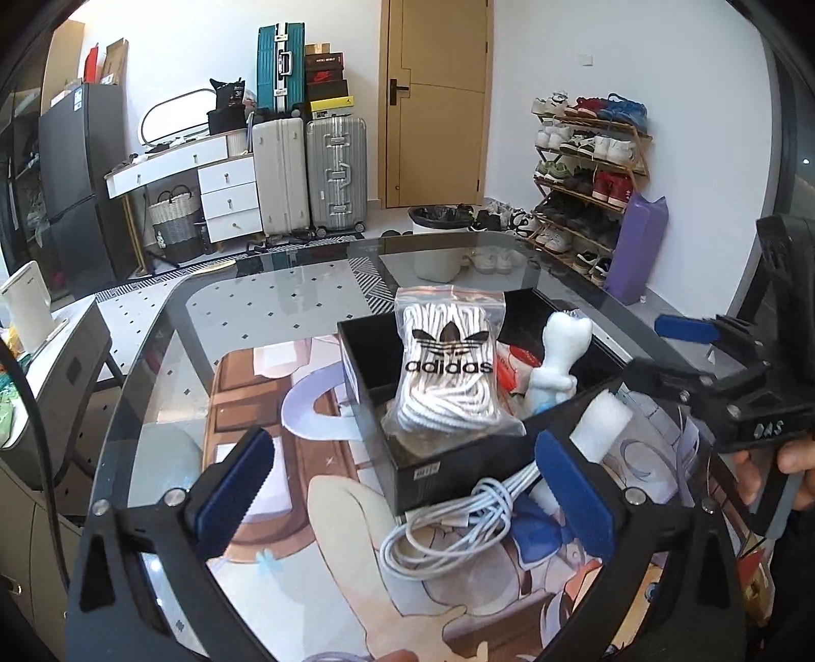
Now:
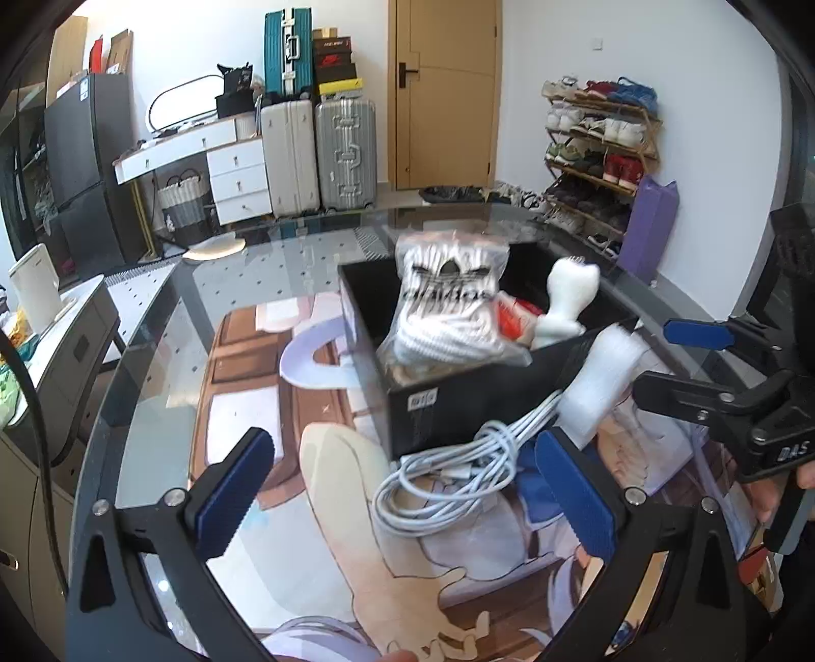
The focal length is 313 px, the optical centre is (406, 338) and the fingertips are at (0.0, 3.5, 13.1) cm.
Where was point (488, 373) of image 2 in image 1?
[486, 441]
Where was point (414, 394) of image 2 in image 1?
[420, 468]
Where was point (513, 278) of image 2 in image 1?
[508, 325]
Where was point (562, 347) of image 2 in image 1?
[555, 410]
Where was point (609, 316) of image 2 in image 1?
[600, 365]
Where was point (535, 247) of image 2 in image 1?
[529, 293]
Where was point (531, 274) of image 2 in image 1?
[525, 319]
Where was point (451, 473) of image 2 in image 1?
[451, 522]
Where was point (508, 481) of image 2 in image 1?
[504, 533]
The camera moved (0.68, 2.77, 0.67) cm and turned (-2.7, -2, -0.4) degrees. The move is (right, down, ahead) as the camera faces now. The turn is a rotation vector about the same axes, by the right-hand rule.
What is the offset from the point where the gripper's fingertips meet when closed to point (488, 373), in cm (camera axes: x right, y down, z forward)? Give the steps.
In image 1: (486, 441)
Lens distortion: too large to triangulate
Depth ≈ 13.1 cm
Right of the camera = (x - centre x) * depth / focal length = (488 - 406) * 13.1 / 313 = 3.4 cm
Down from the camera = (y - centre y) * depth / focal length = (373 - 338) * 13.1 / 313 = 1.5 cm
From the fingertips = (right, down, depth) - fingertips = (3.4, 1.5, 13.1) - (0.0, 3.5, 13.1) = (3.4, -2.0, 0.0) cm
Between the fingers? no
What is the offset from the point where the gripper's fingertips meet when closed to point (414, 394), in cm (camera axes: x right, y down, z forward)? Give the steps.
In image 1: (420, 468)
Lens distortion: too large to triangulate
Depth ≈ 12.6 cm
Right of the camera = (x - centre x) * depth / focal length = (414 - 406) * 12.6 / 313 = 0.3 cm
Down from the camera = (y - centre y) * depth / focal length = (394 - 338) * 12.6 / 313 = 2.3 cm
From the fingertips = (right, down, depth) - fingertips = (0.3, 2.3, 12.6) - (0.0, 3.5, 13.1) = (0.3, -1.2, -0.5) cm
Between the fingers? maybe
